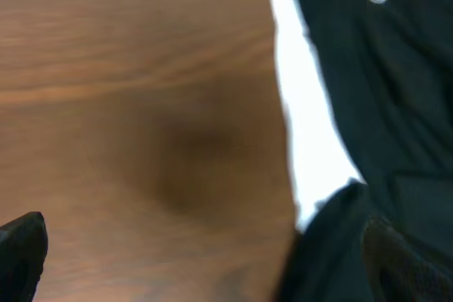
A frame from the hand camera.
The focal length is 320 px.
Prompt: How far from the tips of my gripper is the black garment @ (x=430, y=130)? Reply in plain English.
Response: The gap between the jaw tips and the black garment @ (x=430, y=130) is about 30.9 cm.

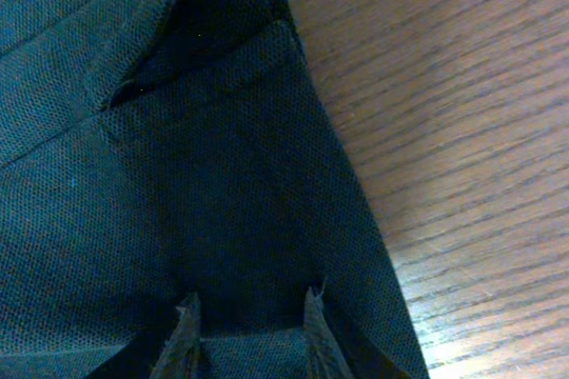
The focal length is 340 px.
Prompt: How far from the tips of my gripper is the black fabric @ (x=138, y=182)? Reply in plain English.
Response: The gap between the jaw tips and the black fabric @ (x=138, y=182) is about 4.7 cm.

